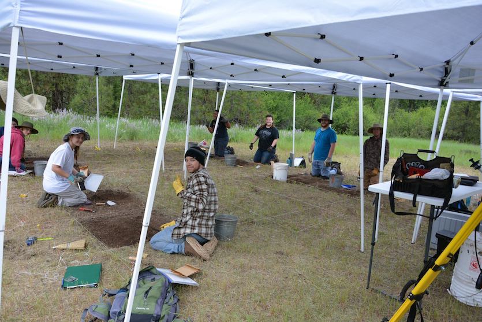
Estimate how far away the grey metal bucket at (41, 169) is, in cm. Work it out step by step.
Edges: (40, 160), (40, 176)
Actual size ≈ 33.1 cm
Size in the image = 176 - 160 = 16 px
Focal length ≈ 320 px
Distance from the camera = focal length * actual size / size in the image = 320 * 33.1 / 16 = 662.0 cm
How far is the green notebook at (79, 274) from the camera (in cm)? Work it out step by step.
Edges: (63, 277), (101, 275)
Actual size ≈ 35.8 cm
Size in the image = sqrt((101 - 63)^2 + (277 - 275)^2) = 38 px
Distance from the camera = focal length * actual size / size in the image = 320 * 35.8 / 38 = 301.5 cm
